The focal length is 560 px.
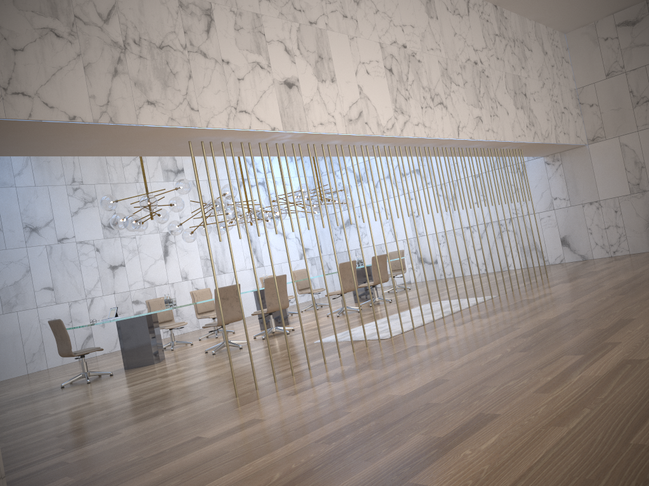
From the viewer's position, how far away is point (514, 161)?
13.5 m

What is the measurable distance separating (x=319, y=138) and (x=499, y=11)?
5668 mm

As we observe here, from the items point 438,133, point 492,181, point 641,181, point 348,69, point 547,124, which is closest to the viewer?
point 348,69

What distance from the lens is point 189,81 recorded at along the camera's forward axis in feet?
16.7

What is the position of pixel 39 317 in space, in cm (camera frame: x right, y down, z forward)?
(-575, 152, 1135)

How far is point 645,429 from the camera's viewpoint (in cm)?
273

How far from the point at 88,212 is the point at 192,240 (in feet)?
10.6

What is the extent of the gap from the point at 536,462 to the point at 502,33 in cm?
913

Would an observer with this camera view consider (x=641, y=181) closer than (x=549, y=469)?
No

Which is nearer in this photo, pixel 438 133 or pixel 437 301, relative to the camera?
pixel 438 133

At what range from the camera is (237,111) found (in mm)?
5430

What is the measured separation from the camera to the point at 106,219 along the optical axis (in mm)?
12667

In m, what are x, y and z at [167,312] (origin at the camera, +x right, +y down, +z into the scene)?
(-3.05, 1.36, 10.94)

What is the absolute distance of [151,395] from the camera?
6157 mm

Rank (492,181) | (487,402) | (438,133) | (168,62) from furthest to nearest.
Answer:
(492,181)
(438,133)
(168,62)
(487,402)

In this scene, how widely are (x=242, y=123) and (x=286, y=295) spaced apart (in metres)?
4.70

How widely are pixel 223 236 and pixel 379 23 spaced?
28.4 feet

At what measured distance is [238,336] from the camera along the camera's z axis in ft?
34.4

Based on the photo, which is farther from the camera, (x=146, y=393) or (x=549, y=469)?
(x=146, y=393)

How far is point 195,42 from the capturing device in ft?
17.1

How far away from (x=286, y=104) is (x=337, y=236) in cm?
1188

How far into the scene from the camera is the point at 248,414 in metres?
4.53

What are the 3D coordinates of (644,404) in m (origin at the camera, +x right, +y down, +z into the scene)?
(1.75, 0.88, 3.07)
